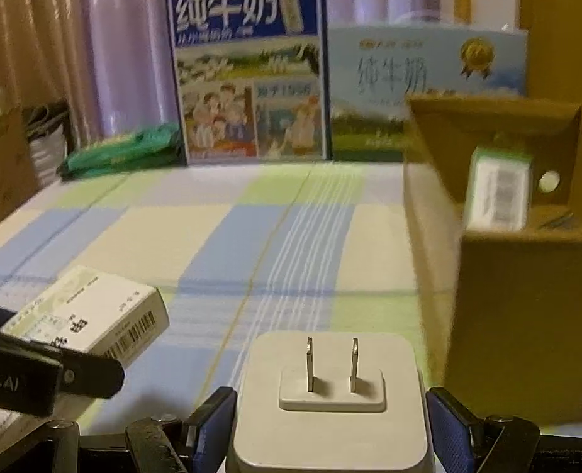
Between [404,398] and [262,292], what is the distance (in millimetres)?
291

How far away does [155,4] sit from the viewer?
1451 millimetres

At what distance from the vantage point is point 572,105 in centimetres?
44.6

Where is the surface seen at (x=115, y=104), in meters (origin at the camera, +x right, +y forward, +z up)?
(-0.663, 1.651, 0.507)

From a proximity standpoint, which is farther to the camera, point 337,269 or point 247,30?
point 247,30

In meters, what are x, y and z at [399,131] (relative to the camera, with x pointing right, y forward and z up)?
(0.149, 0.635, 0.147)

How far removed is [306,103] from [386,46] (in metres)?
0.135

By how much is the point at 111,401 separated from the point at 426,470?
0.257m

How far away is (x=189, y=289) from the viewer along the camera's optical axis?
41.7cm

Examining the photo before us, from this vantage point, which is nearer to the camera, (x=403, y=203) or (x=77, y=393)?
(x=77, y=393)

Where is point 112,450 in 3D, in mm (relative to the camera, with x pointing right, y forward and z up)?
(-36, 82, -41)

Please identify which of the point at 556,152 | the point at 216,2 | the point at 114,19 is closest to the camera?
the point at 556,152

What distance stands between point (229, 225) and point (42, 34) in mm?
1602

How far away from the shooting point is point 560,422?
0.236 metres

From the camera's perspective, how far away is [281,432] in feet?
0.359

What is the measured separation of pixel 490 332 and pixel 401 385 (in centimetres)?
11.5

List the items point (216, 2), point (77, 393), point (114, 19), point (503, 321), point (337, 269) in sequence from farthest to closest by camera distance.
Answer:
point (114, 19) → point (216, 2) → point (337, 269) → point (503, 321) → point (77, 393)

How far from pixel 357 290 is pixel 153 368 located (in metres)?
0.178

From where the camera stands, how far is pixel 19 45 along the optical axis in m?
1.608

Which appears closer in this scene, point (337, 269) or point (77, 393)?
point (77, 393)

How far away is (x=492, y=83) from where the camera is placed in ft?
1.886

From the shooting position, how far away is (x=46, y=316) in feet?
0.713

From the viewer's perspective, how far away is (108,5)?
1.473 meters
